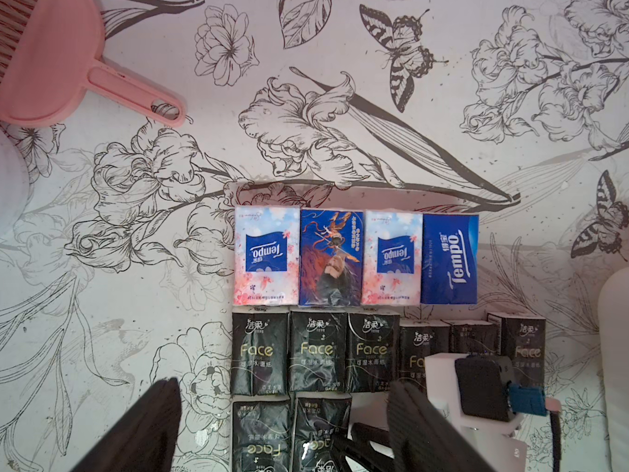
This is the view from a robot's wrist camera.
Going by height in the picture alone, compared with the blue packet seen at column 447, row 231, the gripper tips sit lower.
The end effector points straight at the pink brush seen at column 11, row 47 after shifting 8.5in to the left and 3.6in up.
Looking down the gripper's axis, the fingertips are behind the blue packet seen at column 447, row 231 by 6.7in.
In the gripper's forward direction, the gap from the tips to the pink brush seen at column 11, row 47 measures 8.5in.
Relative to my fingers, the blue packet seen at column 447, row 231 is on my right.
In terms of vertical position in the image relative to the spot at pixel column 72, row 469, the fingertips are further up.
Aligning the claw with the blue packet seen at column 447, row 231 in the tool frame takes 5.3in to the right and 1.5in down.
